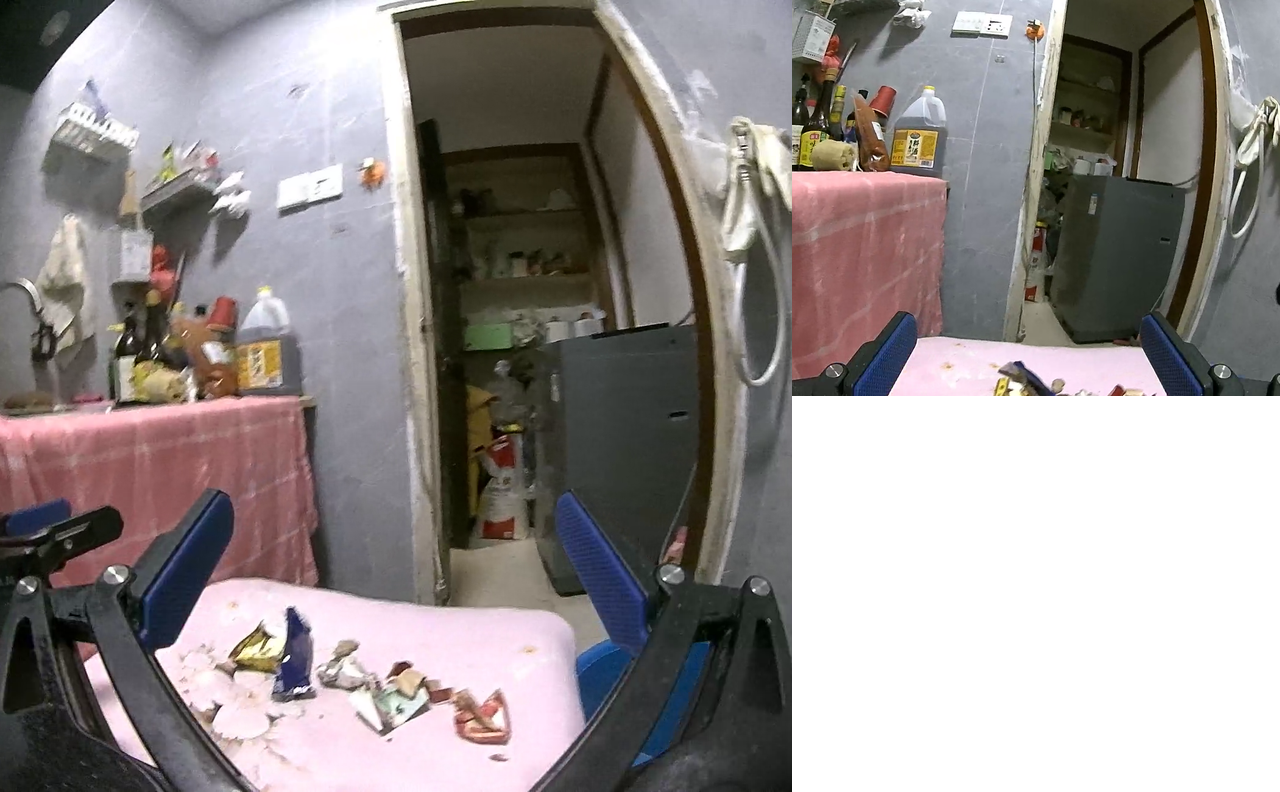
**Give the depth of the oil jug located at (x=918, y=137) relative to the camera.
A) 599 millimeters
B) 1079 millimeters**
A

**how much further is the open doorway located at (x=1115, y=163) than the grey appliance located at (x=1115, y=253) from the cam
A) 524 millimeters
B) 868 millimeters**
B

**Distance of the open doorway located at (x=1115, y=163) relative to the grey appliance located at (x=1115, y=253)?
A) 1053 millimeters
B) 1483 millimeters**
A

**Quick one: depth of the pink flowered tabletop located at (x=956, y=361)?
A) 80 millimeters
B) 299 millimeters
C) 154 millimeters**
B

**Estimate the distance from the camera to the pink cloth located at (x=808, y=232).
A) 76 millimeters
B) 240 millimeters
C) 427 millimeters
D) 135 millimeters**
D

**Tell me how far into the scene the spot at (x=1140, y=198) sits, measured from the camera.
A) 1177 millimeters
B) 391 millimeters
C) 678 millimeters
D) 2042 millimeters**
A

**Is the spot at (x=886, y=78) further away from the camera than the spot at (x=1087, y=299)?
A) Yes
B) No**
B

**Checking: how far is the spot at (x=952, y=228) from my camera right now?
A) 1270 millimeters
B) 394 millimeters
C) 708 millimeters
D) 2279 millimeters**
C

